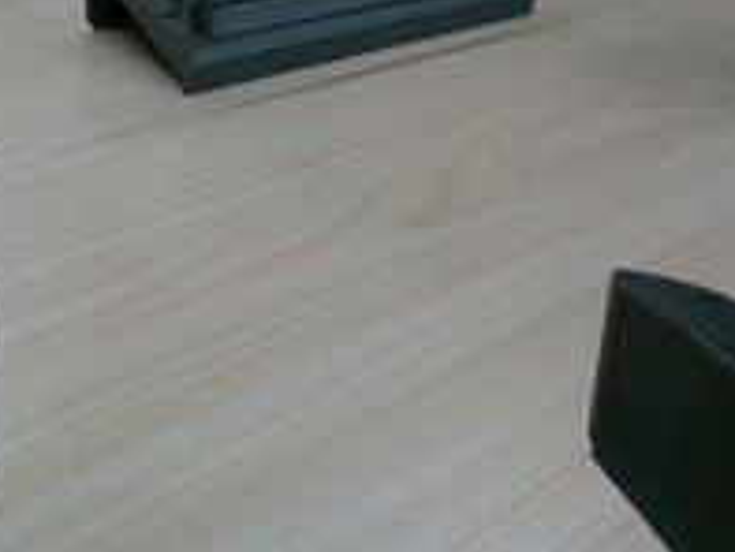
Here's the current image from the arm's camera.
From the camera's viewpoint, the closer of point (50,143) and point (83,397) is point (83,397).
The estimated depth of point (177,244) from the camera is 257 mm.
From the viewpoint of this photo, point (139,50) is 386 mm away.
